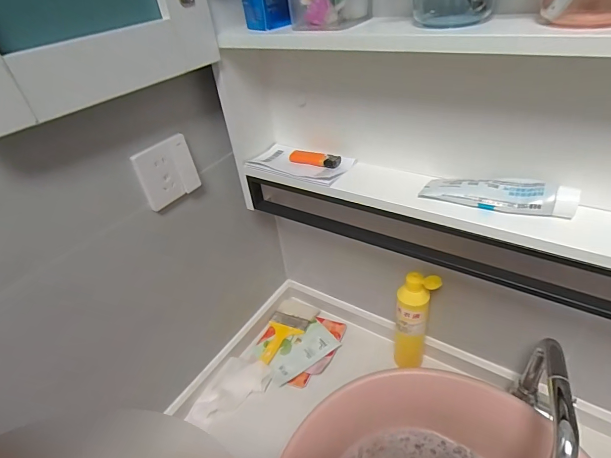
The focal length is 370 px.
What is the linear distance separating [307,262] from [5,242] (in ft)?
1.877

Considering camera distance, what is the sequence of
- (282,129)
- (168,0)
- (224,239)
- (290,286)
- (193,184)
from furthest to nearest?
(290,286)
(224,239)
(282,129)
(193,184)
(168,0)

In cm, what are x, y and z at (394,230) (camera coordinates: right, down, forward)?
(16.2, 0.3, 67.6)

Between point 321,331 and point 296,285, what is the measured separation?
0.146 m

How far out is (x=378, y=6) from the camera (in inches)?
17.72

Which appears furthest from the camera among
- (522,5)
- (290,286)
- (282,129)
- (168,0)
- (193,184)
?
(290,286)

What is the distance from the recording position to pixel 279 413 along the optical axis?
2.367 ft

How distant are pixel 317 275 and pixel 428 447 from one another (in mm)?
409

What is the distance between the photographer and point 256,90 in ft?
1.889

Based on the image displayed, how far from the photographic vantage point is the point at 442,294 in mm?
837

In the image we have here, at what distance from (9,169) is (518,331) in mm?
861

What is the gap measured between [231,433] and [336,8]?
70.5 centimetres

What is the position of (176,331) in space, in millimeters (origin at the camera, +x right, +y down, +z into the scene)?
(-239, 189, 694)

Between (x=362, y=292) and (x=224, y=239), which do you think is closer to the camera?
(x=224, y=239)

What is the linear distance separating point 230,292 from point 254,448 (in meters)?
0.294

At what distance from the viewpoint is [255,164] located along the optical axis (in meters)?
0.591

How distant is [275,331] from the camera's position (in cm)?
82.6

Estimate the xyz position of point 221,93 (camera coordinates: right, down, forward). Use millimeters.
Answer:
(-123, -197, 544)

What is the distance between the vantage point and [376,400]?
24.87 inches

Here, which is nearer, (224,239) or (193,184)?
(193,184)

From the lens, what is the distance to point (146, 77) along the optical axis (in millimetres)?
450

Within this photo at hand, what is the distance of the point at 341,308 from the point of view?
869 mm

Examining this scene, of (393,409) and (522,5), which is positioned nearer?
(522,5)
